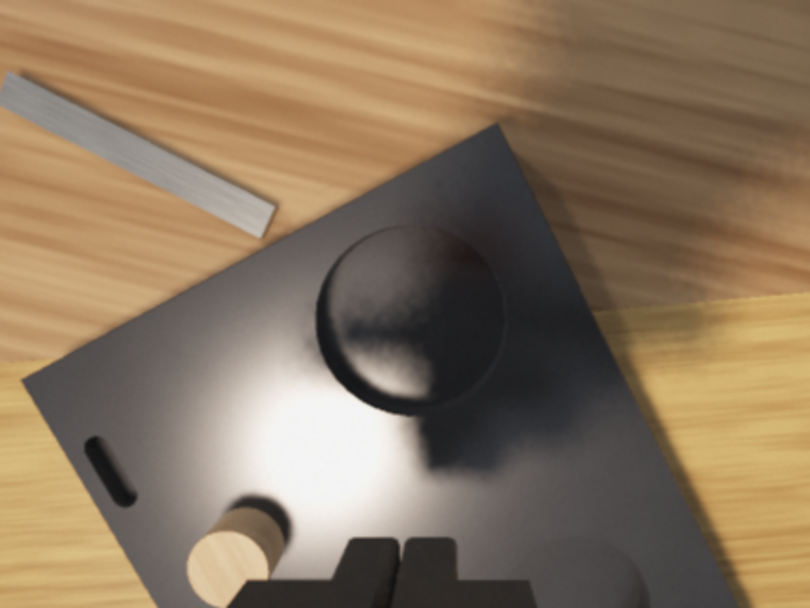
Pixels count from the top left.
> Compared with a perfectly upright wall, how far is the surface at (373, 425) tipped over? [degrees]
90
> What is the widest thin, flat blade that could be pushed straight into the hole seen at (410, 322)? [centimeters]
5
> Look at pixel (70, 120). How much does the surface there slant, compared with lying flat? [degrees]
0
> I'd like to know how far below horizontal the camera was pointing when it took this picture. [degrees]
84
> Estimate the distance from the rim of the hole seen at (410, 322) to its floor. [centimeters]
1
